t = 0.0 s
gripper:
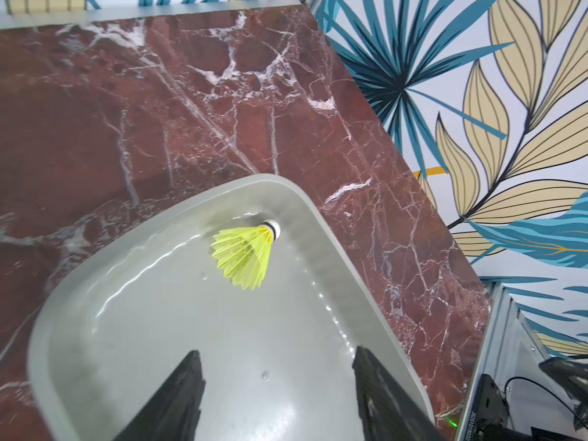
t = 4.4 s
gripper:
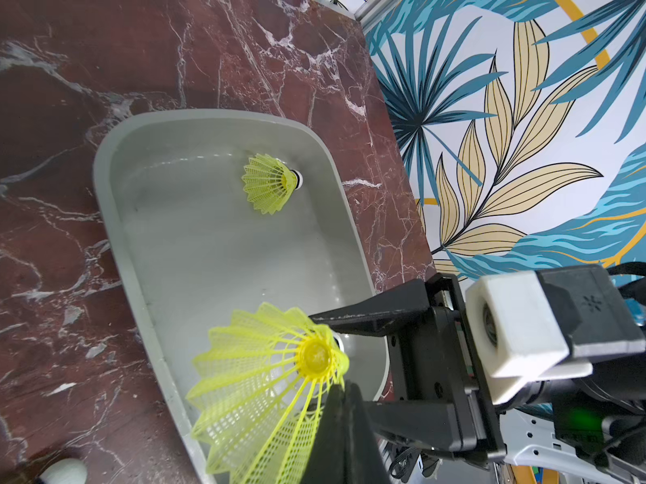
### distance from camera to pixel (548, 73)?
Roughly 46.7 cm from the viewpoint.

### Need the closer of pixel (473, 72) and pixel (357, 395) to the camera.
Should be pixel (357, 395).

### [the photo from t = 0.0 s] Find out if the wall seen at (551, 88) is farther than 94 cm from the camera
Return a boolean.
false

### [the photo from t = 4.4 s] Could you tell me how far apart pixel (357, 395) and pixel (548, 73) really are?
Just about 64.9 cm.

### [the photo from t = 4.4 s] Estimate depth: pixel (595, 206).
Around 47.1 cm.

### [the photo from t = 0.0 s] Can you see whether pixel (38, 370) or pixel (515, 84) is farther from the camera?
Farther: pixel (515, 84)

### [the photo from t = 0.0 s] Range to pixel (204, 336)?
24.1 cm, roughly.

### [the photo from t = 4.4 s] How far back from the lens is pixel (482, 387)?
I'd say 14.7 cm.

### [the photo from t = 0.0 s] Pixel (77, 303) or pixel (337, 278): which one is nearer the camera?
Pixel (77, 303) is closer to the camera.

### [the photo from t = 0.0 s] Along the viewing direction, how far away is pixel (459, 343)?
Looks like 45.7 cm.

